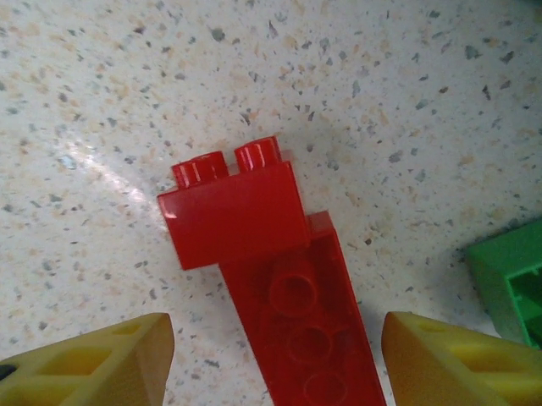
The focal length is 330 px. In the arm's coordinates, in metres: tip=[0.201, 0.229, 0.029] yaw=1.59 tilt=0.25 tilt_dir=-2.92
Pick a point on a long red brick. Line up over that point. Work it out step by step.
Long red brick: pixel (309, 337)
Going straight down, the gripper lands at: (277, 329)
Error right in the image: about 0.009 m
Error up in the image: about -0.002 m
Image right, in the arm's axes = (cos(yaw), sin(yaw)) = (cos(1.59), sin(1.59)) = (-0.019, 1.000)
Image up, in the arm's axes = (-sin(yaw), cos(yaw)) = (-1.000, -0.019)
Move = error right * image right + error up * image up = 0.009 * (-0.019, 1.000) + (-0.002) * (-1.000, -0.019) = (0.002, 0.009) m
Target = tip + move = (0.201, 0.229) + (0.002, 0.009) = (0.203, 0.238) m
Distance to move = sqrt(0.002^2 + 0.009^2) = 0.009 m
Lined up before moving (within 0.02 m)? 0.009 < 0.02, so yes
